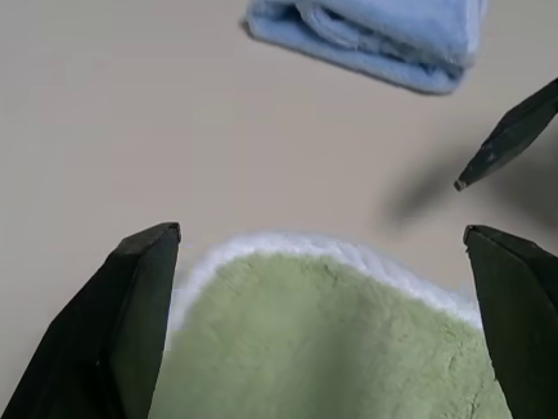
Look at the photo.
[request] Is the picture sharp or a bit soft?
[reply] A bit soft and blurry
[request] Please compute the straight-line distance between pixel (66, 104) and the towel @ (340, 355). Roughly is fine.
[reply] 8 inches
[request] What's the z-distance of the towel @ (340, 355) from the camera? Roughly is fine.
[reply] I'd estimate 8 inches.
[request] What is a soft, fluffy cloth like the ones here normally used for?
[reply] It is normally used for wiping, drying or cleaning things.
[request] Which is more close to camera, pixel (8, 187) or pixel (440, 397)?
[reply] That's pixel (440, 397).
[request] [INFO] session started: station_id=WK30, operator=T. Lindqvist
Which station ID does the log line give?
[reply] The station ID in the log line is WK30.
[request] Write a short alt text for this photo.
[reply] A robot gripper hovers above a pale surface with a fuzzy green cloth edged in white and a folded blue cloth.
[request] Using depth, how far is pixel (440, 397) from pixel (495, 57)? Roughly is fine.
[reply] Around 11 inches, point to point.
